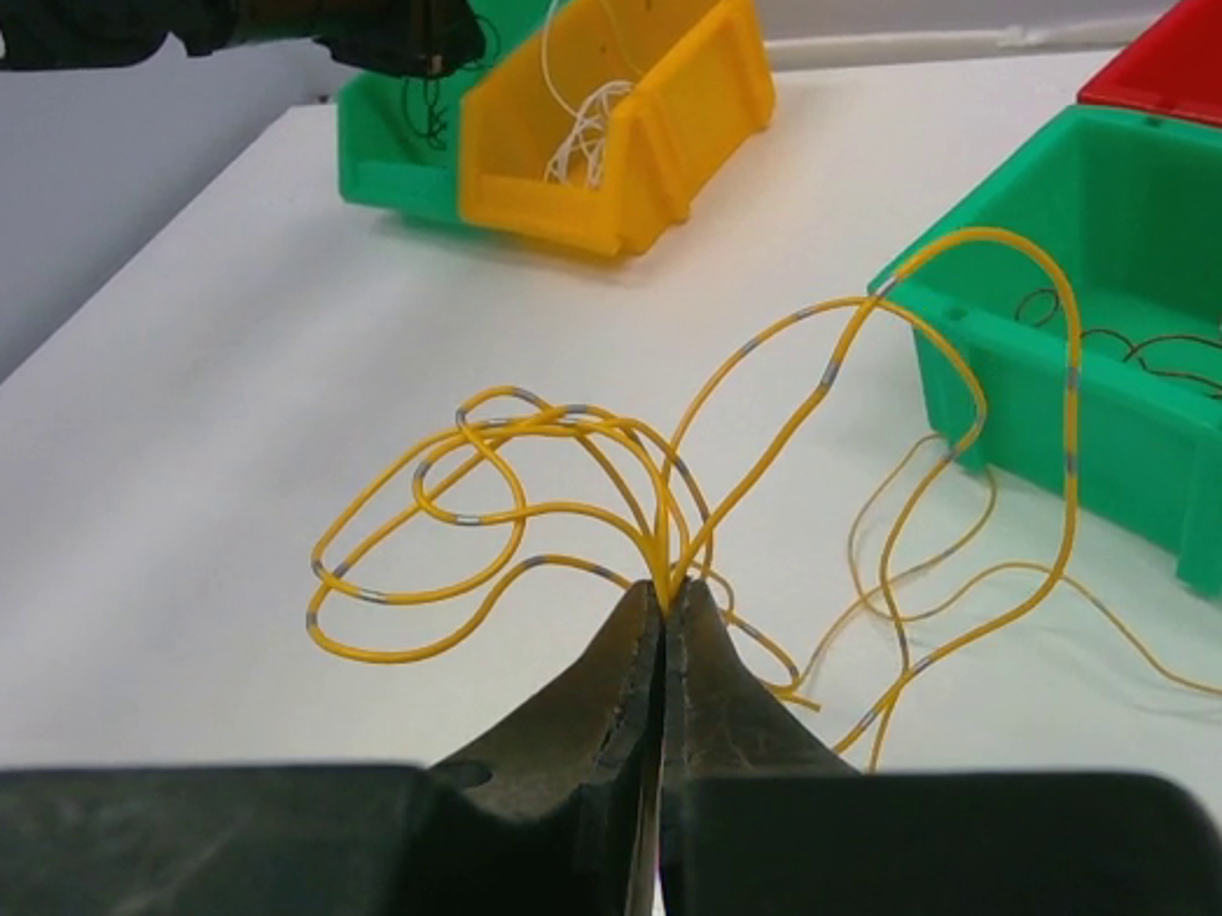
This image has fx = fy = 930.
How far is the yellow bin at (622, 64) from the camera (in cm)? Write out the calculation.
Actual size ≈ 17.5 cm
Edges: (464, 116), (772, 109)
Apparent size = √((772 - 464)² + (116 - 109)²) = 308 px
Depth = focal length × actual size / apparent size = 930 × 17.5 / 308 = 52.8 cm
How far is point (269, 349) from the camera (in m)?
0.557
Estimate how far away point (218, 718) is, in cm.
38.6
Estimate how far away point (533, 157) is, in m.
0.544
